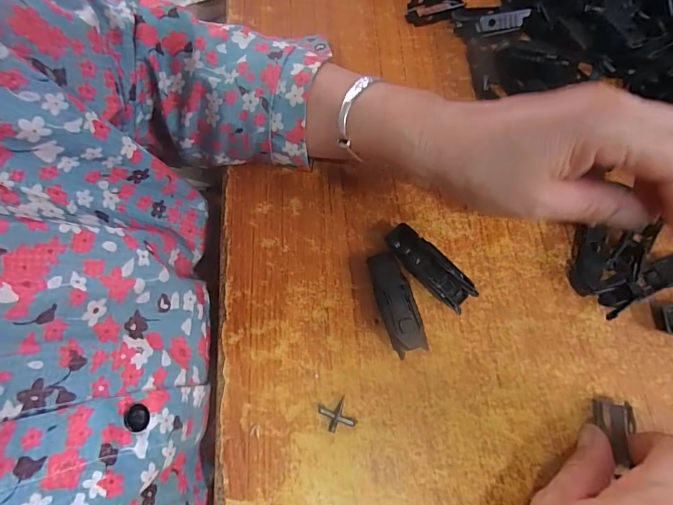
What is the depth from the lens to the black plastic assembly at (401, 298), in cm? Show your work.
Edges: (379, 252), (412, 351)
True size across the line of sight ≈ 6.8 cm
Size in pixels = √((412 − 379)² + (351 − 252)²) = 104 px
Focal length ≈ 410 px
Distance = focal length × true size ÷ size in pixels = 410 × 6.8 ÷ 104 = 26.8 cm
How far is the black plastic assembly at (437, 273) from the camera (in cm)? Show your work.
Edges: (390, 230), (466, 300)
True size across the line of sight ≈ 6.9 cm
Size in pixels = √((466 − 390)² + (300 − 230)²) = 103 px
Distance = focal length × true size ÷ size in pixels = 410 × 6.9 ÷ 103 = 27.5 cm
